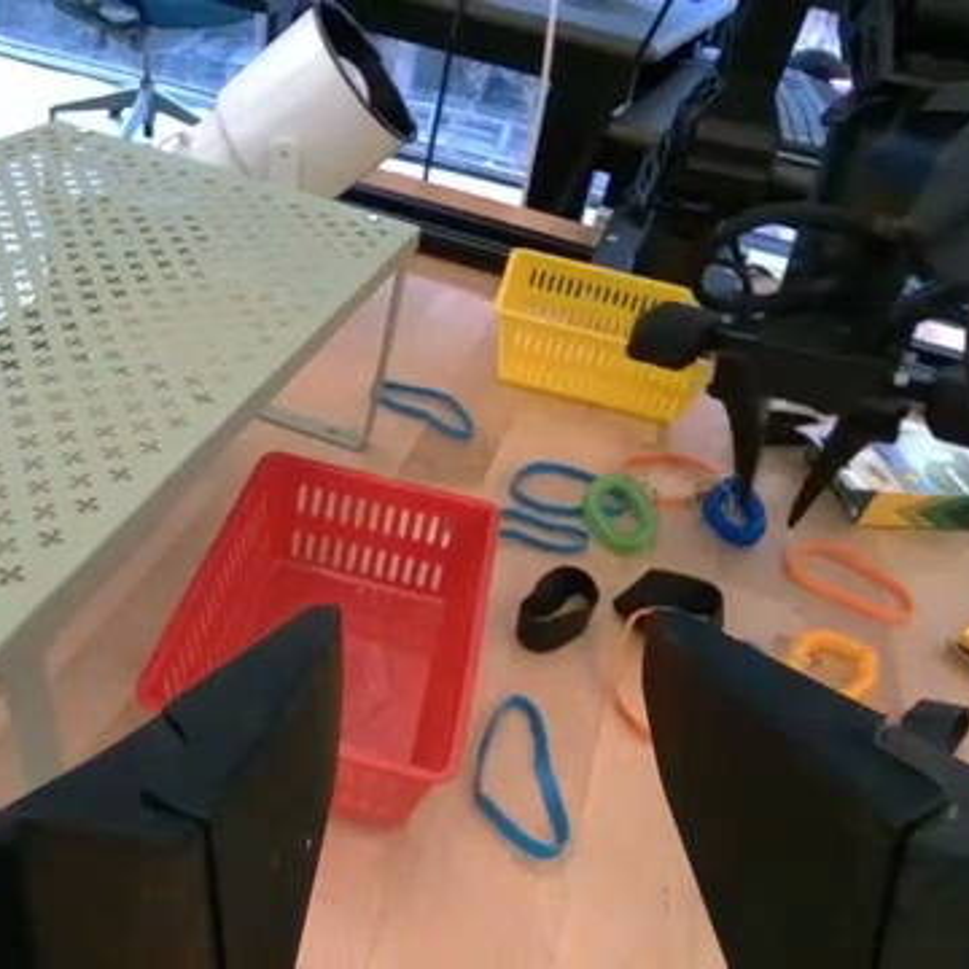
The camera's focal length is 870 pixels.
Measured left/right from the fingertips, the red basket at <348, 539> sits 39 mm left.
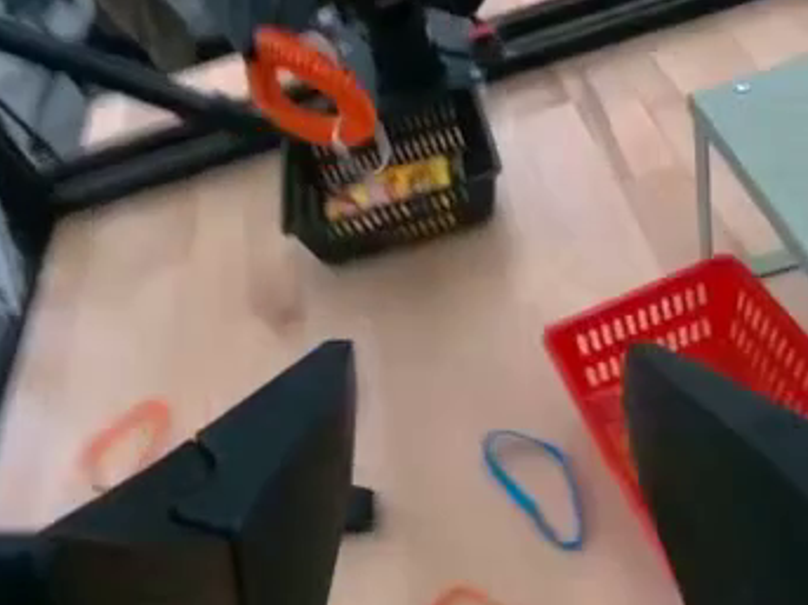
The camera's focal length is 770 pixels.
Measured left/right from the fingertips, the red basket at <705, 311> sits 139 mm right.
